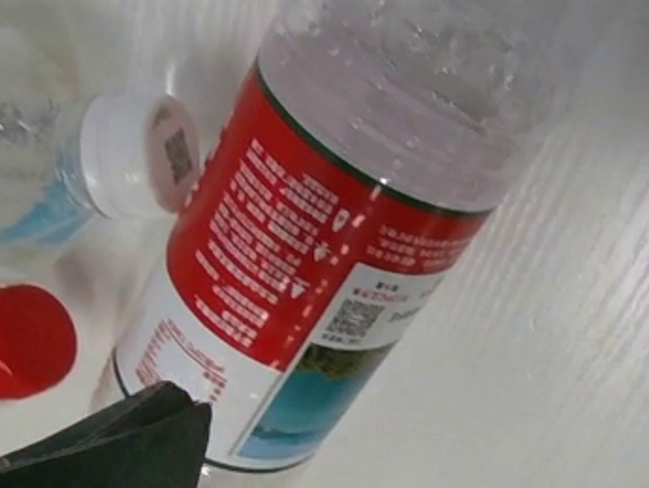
Prompt: Find the depth of point (533, 396).
(A) 14.1 centimetres (B) 24.3 centimetres
Response: (B) 24.3 centimetres

Prompt: Point (292, 211) is how far from the camera?
(A) 16.8 centimetres (B) 7.9 centimetres (C) 35.7 centimetres (D) 75.9 centimetres
Response: (A) 16.8 centimetres

Prompt: Determine whether point (392, 471) or point (386, 170) is closer to the camera.
(A) point (392, 471) (B) point (386, 170)
Response: (B) point (386, 170)

Prompt: Say which is more distant from the camera: point (294, 181) or point (110, 264).
(A) point (110, 264) (B) point (294, 181)
Response: (A) point (110, 264)

Prompt: Less than 10 centimetres between the lens and point (332, 317)?
(A) Yes (B) No
Response: (B) No

